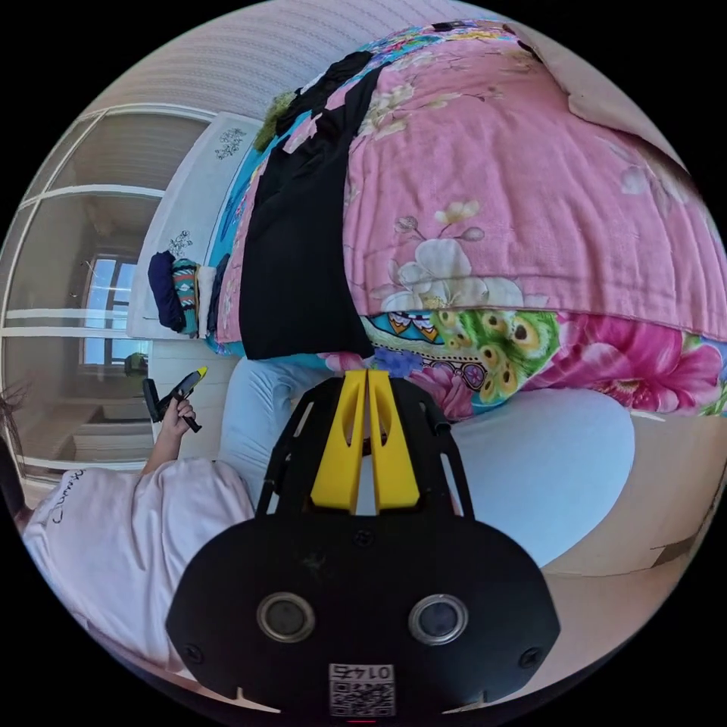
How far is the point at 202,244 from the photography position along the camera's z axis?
3.403ft

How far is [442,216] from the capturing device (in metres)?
0.172

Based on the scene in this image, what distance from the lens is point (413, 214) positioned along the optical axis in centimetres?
19.3

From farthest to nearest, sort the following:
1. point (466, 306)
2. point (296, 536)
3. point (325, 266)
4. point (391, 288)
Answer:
point (325, 266)
point (391, 288)
point (466, 306)
point (296, 536)

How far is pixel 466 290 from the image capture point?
0.580 feet

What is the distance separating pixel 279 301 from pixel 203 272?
2.482ft

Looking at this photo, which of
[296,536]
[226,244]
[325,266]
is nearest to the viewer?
[296,536]

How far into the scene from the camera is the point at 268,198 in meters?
0.442

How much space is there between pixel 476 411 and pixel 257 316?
0.484m

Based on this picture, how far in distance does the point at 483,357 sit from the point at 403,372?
0.123 m

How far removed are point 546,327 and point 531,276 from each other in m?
0.046

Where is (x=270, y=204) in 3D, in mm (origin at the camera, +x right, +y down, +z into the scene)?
(-247, -436, 422)

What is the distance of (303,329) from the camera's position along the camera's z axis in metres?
0.365

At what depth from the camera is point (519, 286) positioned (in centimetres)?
14.6

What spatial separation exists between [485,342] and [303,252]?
1.046 ft

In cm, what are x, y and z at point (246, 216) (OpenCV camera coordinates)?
(-48.2, -62.9, 64.7)

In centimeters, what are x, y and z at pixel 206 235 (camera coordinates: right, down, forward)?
(-109.4, -93.9, 104.0)

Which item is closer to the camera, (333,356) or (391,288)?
(391,288)

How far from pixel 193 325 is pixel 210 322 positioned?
0.279 ft

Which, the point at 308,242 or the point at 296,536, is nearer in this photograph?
the point at 296,536

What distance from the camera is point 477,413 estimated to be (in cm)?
22.3

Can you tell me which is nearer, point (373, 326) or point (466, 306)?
point (466, 306)

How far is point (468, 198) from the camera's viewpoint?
0.153 meters
